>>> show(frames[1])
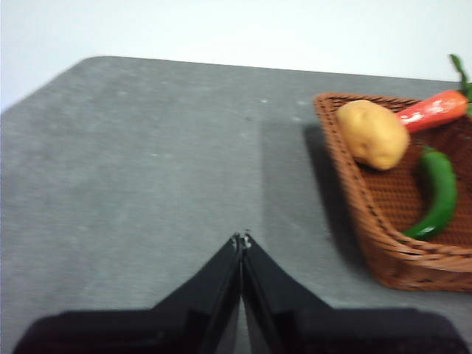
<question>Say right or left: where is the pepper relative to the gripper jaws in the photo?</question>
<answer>Right.</answer>
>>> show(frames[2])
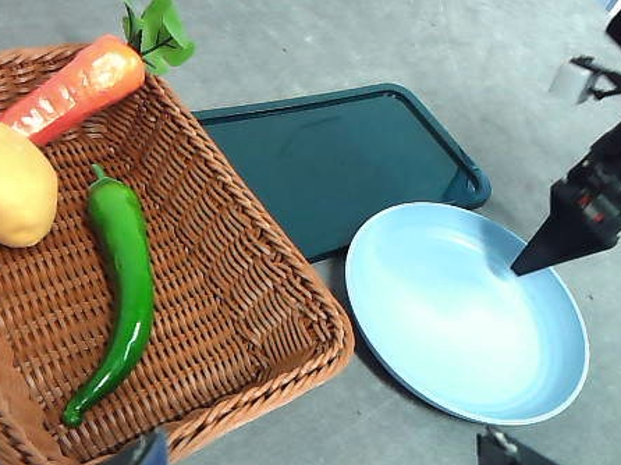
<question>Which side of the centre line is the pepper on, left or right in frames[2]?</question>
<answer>Left.</answer>
